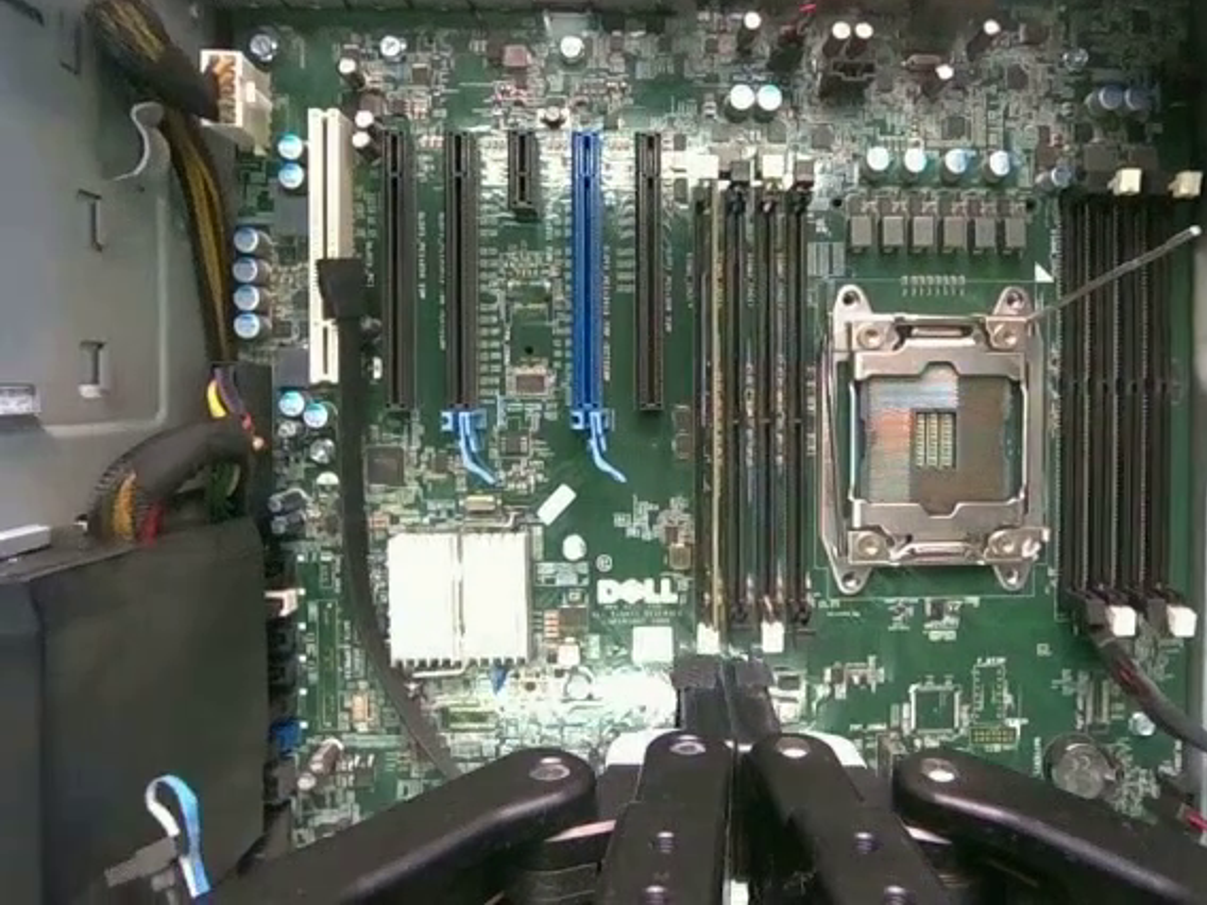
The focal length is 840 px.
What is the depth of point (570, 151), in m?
0.278
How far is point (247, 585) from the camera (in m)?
0.243
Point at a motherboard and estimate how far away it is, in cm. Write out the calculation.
Position in the image: (729, 389)
Opposite edges: (278, 421), (1185, 389)
Size in pixels = sqrt((1185 - 278)^2 + (421 - 389)^2) = 908 px
Physical size ≈ 30.6 cm
Distance = focal length * physical size / size in pixels = 840 * 30.6 / 908 = 28.3 cm
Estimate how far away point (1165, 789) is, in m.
0.290
